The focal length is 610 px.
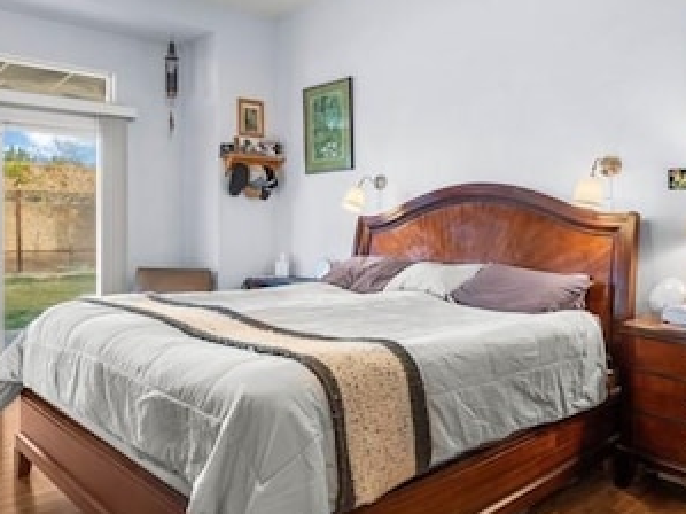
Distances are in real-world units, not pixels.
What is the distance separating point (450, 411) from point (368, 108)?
3.01 meters

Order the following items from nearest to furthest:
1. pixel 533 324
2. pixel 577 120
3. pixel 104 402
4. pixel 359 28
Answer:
pixel 104 402
pixel 533 324
pixel 577 120
pixel 359 28

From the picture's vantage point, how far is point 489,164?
3.94 m

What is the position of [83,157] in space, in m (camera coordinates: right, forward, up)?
(-2.19, 4.99, 0.85)

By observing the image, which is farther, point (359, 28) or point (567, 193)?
point (359, 28)

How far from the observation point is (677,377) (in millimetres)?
2786

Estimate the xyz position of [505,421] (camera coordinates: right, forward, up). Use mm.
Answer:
(611, 2414, -611)

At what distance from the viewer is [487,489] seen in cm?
240

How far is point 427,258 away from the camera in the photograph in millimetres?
4128

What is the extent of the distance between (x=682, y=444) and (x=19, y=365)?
3031 mm

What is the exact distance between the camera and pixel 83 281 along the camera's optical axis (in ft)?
16.6

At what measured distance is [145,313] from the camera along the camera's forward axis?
2.63 metres

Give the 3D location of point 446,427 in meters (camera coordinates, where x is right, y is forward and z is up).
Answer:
(0.35, 2.17, -0.57)

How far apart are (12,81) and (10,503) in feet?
10.6

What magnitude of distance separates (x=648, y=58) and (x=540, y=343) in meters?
1.71

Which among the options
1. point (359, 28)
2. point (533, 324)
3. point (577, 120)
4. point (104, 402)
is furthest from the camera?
point (359, 28)

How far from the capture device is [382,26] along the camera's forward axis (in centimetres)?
453

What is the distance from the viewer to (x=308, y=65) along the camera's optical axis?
5.14m

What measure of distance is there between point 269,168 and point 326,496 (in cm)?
395

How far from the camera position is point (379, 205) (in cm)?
463

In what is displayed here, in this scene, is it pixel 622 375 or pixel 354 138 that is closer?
pixel 622 375

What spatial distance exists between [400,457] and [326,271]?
9.15 feet

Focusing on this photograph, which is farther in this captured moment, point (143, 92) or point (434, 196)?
point (143, 92)
